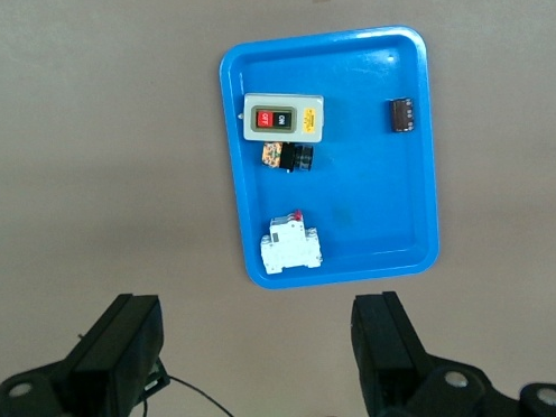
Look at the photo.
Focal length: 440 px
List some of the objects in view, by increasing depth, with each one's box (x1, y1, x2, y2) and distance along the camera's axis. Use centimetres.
white circuit breaker: [260, 210, 323, 275], 57.4 cm
blue plastic tray: [220, 27, 438, 289], 60.2 cm

